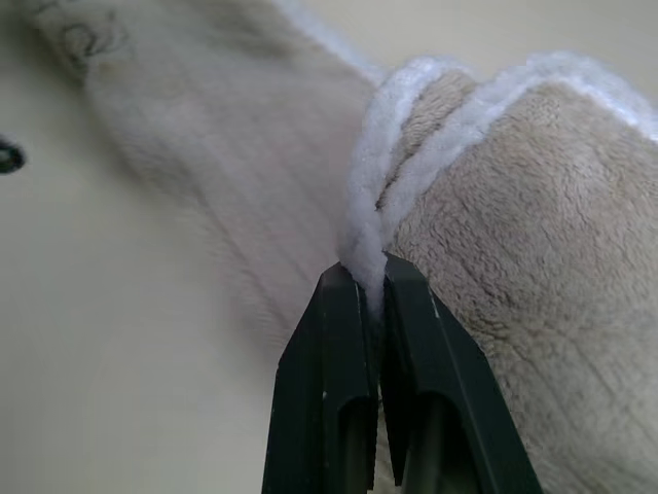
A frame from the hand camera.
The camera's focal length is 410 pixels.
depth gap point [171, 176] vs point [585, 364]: 7 cm
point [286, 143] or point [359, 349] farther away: Point [286, 143]
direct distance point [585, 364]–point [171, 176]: 14 cm
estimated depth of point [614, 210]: 9 cm
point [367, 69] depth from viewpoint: 19 cm
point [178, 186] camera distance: 14 cm
